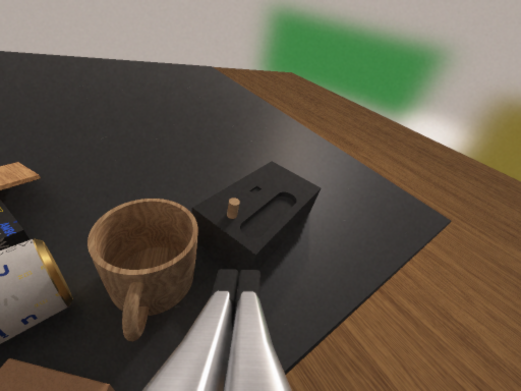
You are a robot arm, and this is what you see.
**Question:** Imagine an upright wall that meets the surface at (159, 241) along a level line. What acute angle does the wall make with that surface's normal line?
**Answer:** 87 deg

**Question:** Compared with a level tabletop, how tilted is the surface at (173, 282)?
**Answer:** 89 deg

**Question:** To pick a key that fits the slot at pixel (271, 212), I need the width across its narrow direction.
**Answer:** 1 in

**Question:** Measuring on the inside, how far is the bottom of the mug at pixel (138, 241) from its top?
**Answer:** 3 in

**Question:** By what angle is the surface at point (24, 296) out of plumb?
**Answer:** 35 deg

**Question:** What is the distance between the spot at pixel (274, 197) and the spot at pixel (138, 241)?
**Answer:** 7 in

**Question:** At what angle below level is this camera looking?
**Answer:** 38 deg

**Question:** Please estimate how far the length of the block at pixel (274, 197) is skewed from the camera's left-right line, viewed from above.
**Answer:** 54 deg

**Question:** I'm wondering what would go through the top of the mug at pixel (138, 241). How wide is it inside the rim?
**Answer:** 3 in

